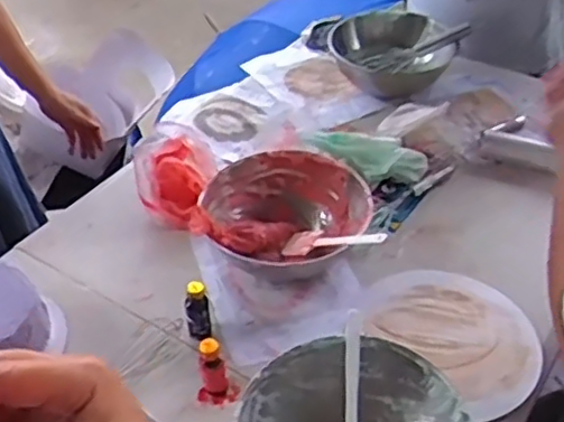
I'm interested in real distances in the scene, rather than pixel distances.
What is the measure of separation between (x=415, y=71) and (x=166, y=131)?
555 millimetres

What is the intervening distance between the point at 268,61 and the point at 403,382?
894 mm

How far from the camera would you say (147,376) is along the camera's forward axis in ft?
3.121

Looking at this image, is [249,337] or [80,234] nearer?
[249,337]

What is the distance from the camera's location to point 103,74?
77.31 inches

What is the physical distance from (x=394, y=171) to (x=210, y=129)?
0.381 m

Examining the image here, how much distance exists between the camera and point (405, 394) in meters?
0.836

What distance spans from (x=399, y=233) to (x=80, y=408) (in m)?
0.836

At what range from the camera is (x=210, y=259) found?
3.530 feet

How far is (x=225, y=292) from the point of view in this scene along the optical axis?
3.343 ft

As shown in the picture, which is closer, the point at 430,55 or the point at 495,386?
the point at 495,386

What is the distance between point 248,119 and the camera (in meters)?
1.404

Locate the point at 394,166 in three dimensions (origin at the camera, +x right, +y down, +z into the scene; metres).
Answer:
(0.185, -0.074, 1.172)

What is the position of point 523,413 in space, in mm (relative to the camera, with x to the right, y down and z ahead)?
(291, 245, 853)

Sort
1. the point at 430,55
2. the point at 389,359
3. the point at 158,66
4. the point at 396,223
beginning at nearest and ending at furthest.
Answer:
1. the point at 389,359
2. the point at 396,223
3. the point at 430,55
4. the point at 158,66

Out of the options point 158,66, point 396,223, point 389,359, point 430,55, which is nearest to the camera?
point 389,359

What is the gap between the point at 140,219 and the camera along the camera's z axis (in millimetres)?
1138

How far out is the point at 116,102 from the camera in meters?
1.968

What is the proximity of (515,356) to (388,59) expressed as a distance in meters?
0.724

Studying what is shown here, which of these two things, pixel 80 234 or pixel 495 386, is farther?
pixel 80 234

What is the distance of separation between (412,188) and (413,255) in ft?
0.432

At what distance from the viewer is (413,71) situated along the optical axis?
1454 millimetres

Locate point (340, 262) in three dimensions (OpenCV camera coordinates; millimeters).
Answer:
(88, 78, 1068)
